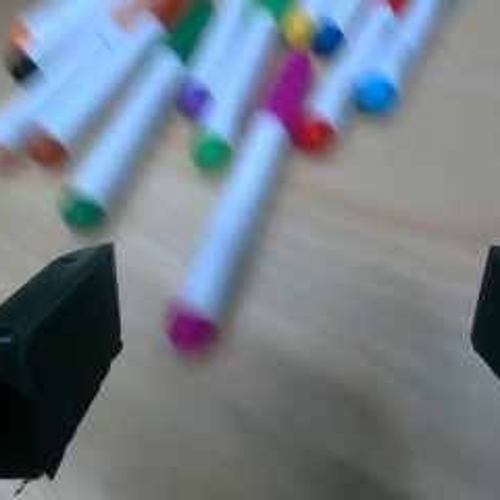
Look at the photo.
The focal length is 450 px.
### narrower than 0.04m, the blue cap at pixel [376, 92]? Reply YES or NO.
YES

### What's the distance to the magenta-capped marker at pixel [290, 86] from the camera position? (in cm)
The camera sees the magenta-capped marker at pixel [290, 86] at a depth of 18.4cm.

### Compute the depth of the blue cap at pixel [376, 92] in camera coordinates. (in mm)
The distance between the lens and the blue cap at pixel [376, 92] is 179mm.

